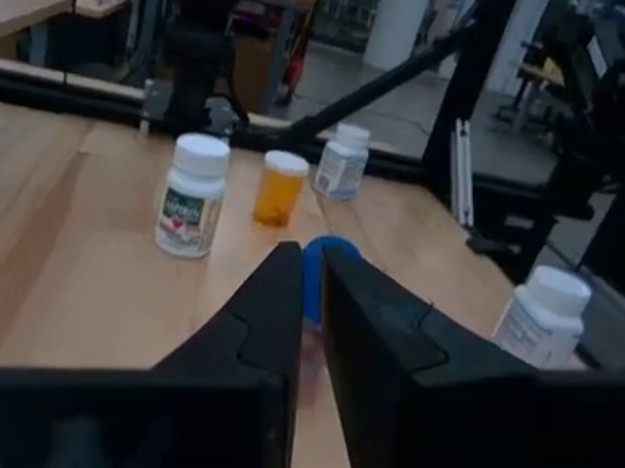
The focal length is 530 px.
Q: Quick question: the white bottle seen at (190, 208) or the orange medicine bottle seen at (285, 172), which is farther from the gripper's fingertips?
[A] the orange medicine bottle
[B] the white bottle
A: A
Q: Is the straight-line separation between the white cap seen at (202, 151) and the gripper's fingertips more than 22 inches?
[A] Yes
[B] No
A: B
